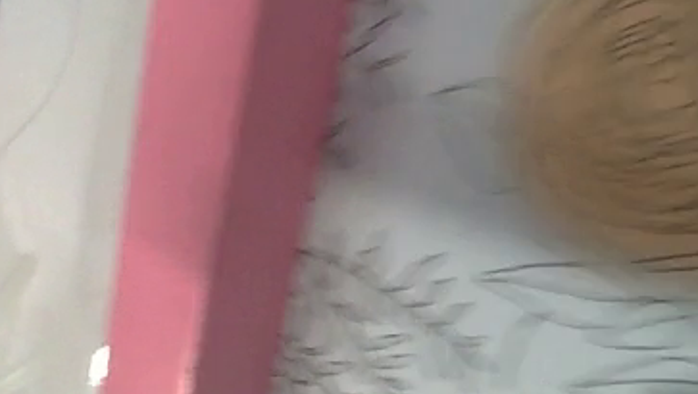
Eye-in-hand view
Looking at the point at (316, 289) and the point at (514, 14), the camera sits closer to the point at (514, 14).
The z-distance from the camera to the point at (404, 60) is 12 cm.
From the lens, the point at (139, 108) is about 12 cm away.
The point at (481, 123) appears at a camera distance of 11 cm.
